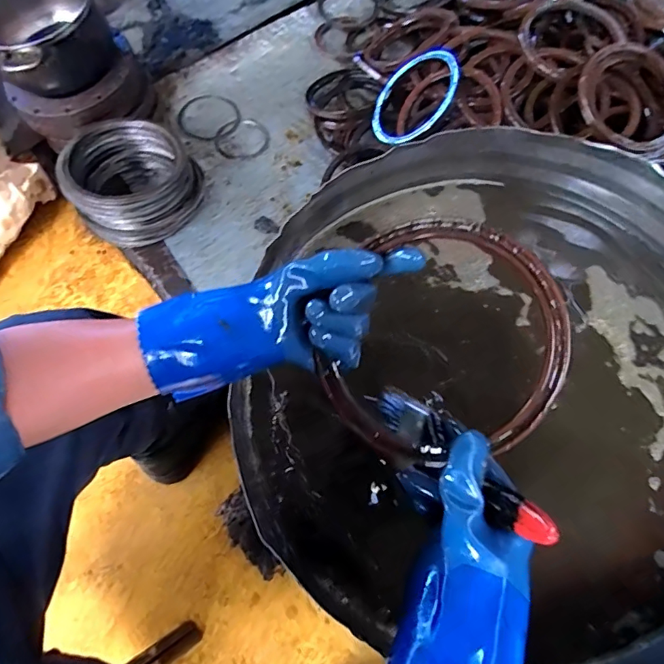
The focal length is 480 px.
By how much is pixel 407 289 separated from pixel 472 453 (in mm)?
263

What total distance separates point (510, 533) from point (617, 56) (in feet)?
2.882

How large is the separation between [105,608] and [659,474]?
76.8 centimetres

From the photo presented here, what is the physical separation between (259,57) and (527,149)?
0.801 m

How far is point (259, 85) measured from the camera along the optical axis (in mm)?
1109

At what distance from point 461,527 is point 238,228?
0.749 metres

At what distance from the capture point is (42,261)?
962 mm

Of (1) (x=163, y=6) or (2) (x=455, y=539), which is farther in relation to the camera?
(1) (x=163, y=6)

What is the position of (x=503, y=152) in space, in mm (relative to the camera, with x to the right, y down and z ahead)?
(212, -221, 590)

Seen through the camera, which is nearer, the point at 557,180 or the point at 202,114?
the point at 557,180

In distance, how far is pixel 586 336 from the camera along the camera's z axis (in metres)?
0.557

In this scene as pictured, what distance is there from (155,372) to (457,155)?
0.446 metres

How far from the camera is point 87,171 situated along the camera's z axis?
3.074 feet

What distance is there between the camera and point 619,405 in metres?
0.530

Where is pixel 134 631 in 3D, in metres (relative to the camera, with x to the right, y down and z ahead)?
(-0.293, 0.444, 0.708)

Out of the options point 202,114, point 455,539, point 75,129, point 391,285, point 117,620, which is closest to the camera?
point 455,539

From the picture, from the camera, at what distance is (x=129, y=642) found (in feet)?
2.301

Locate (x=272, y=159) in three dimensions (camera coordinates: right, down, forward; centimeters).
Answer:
(-12.8, -36.9, 102.1)

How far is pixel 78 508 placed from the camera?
78.3 cm

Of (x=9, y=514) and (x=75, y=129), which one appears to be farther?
(x=75, y=129)

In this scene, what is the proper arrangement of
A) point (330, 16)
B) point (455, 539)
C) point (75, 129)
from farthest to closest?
point (330, 16), point (75, 129), point (455, 539)

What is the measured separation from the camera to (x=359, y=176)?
1.840 feet

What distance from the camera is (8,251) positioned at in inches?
37.89
